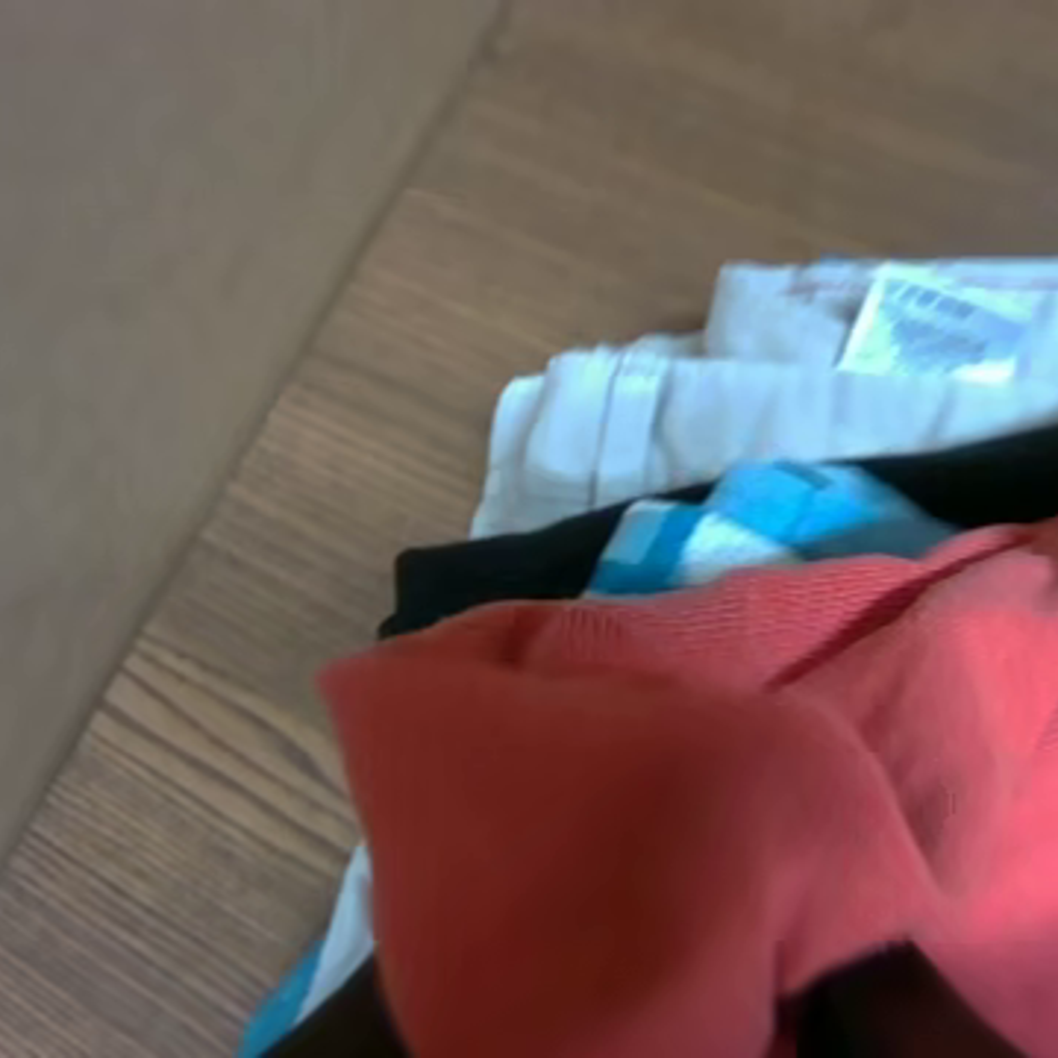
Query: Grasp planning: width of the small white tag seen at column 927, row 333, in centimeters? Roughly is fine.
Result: 2 centimeters.
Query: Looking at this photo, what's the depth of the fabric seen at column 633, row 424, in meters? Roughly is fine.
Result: 0.24 meters.
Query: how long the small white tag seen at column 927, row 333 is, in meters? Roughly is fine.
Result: 0.04 meters.
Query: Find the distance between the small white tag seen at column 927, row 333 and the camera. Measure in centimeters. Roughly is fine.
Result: 22 centimeters.
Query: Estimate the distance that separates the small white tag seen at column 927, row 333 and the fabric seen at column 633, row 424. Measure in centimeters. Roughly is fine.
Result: 7 centimeters.
